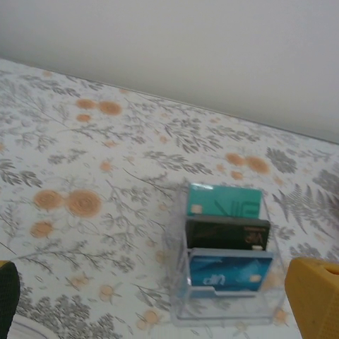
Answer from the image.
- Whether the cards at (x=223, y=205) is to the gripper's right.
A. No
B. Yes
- B. Yes
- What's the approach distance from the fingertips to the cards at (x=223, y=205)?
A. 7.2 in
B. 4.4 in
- A. 7.2 in
